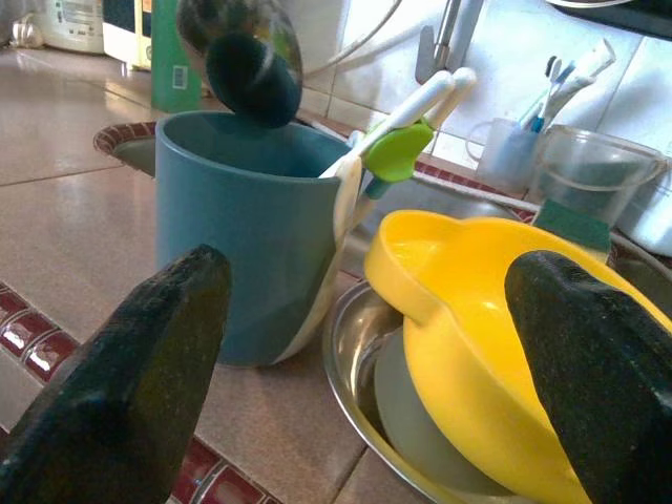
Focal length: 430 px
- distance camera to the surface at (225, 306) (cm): 9.6
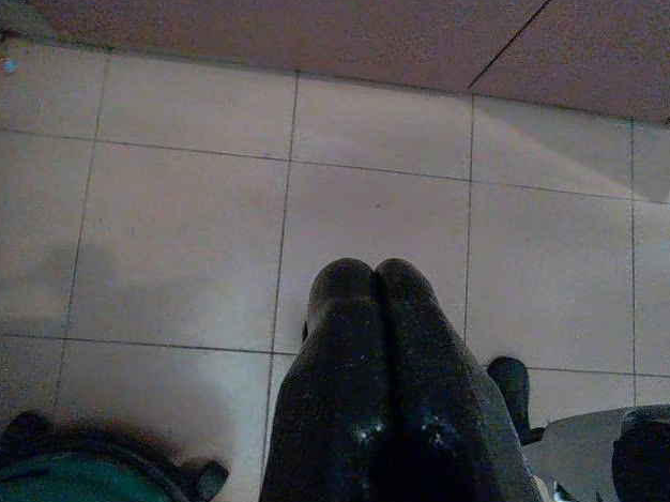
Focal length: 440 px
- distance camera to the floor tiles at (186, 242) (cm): 64.9
